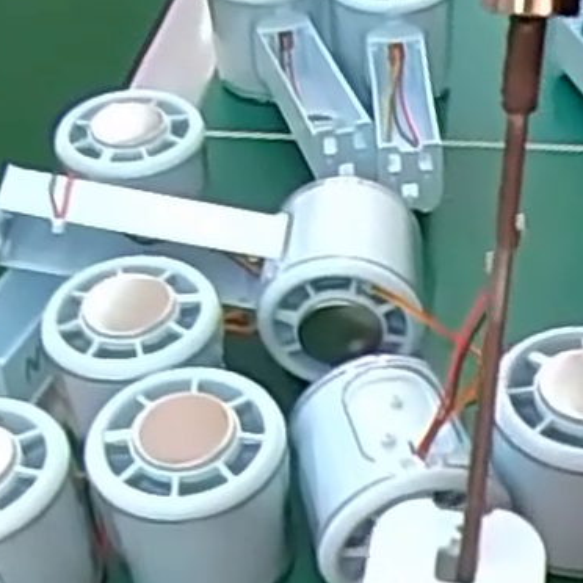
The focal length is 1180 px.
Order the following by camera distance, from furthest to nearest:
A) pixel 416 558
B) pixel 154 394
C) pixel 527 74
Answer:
1. pixel 154 394
2. pixel 416 558
3. pixel 527 74

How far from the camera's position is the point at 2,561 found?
0.324 meters

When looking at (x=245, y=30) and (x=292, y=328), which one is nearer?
(x=292, y=328)

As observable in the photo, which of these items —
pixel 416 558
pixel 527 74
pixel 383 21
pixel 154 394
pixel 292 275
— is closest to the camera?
pixel 527 74

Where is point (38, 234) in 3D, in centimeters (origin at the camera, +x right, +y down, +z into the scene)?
(-8.7, -2.0, 41.2)

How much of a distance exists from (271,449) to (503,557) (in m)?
0.169

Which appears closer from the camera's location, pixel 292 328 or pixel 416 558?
pixel 416 558

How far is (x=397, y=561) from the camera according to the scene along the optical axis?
0.173 meters

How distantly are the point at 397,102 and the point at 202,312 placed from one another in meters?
0.197

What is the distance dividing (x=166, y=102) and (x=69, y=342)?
13.2 cm

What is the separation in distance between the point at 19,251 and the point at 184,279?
0.063 meters

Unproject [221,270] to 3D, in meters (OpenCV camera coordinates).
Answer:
(-0.025, -0.007, 0.422)

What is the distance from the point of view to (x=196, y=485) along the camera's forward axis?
33.1cm

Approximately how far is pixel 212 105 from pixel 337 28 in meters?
0.076

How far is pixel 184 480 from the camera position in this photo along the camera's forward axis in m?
0.330

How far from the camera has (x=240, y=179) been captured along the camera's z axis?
1.904 feet

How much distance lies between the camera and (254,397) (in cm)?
35.1

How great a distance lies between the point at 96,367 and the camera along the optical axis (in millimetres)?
367

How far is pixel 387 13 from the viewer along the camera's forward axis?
0.538 meters

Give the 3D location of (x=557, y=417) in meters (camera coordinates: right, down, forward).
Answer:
(0.075, 0.036, 0.331)

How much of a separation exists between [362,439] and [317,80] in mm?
250

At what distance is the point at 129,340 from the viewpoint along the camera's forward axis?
0.374 meters
